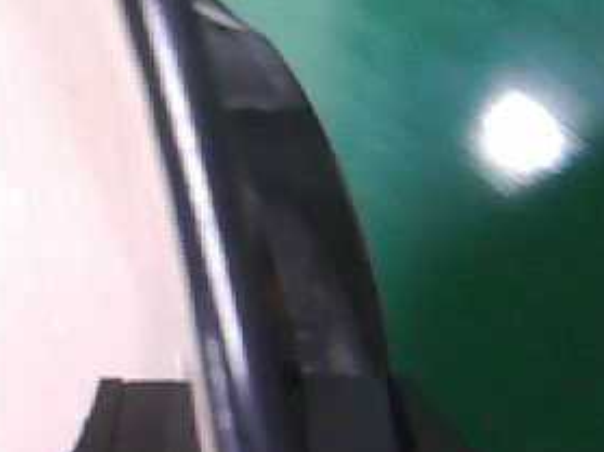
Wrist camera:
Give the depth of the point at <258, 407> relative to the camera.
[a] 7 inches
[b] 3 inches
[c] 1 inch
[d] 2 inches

b

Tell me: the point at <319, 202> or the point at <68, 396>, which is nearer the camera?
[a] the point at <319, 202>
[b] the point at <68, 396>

a

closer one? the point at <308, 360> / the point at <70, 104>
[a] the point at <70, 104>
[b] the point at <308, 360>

b

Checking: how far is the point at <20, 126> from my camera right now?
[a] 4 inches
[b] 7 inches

b

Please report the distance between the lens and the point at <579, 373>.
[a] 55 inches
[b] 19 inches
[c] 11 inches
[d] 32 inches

c

